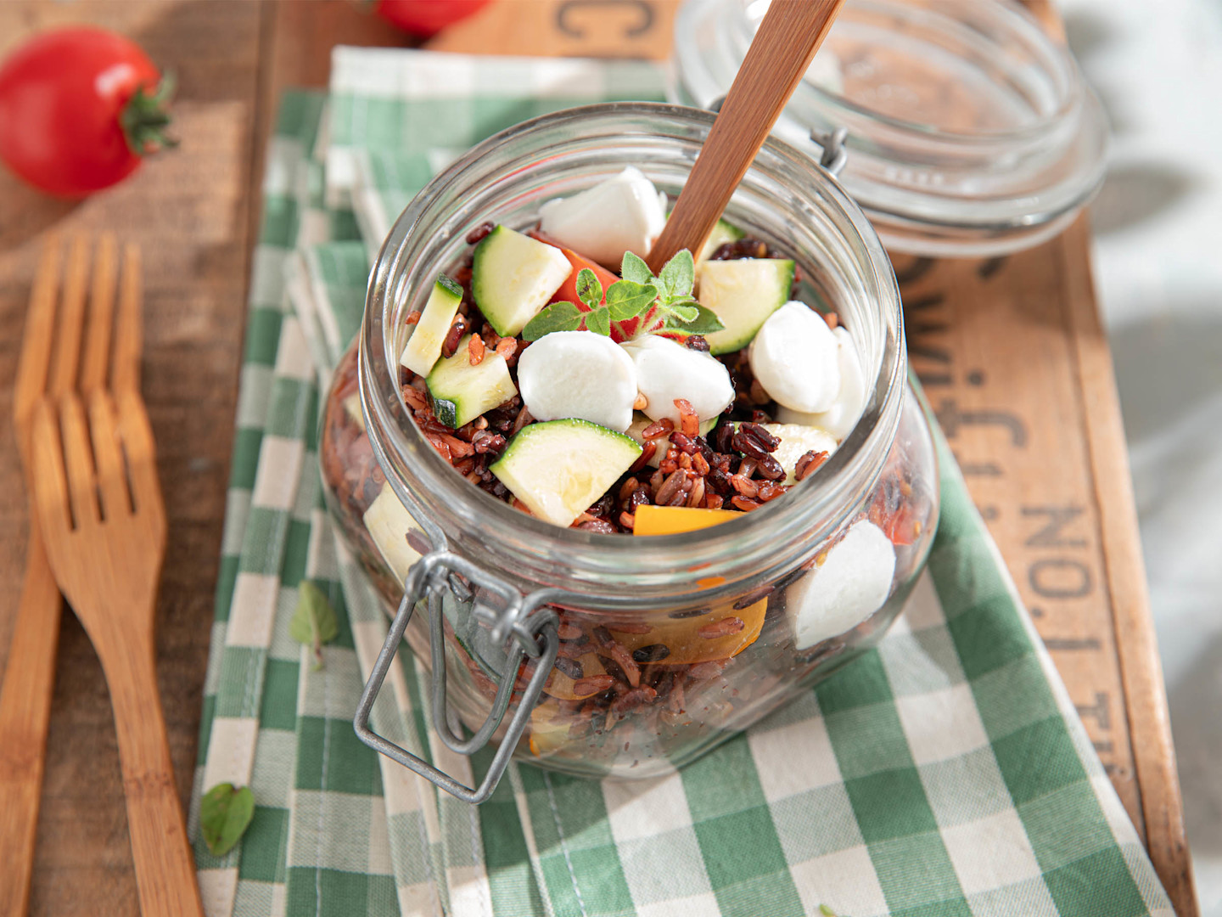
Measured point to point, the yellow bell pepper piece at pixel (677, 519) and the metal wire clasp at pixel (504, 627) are 0.04 m apart.
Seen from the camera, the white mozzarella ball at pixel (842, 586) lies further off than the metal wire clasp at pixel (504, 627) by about 0.04 m.
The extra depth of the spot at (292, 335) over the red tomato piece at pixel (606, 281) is 0.08 m.
